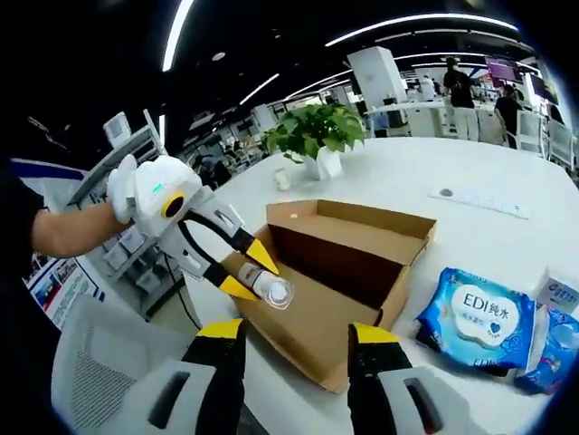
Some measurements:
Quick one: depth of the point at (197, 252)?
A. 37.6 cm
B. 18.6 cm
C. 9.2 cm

B

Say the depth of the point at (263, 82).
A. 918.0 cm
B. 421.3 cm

B

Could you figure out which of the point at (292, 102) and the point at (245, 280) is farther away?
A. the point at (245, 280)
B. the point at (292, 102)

B

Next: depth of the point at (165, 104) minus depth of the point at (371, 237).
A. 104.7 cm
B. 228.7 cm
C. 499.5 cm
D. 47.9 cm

B

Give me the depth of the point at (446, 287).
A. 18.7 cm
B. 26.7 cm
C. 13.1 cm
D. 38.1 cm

A

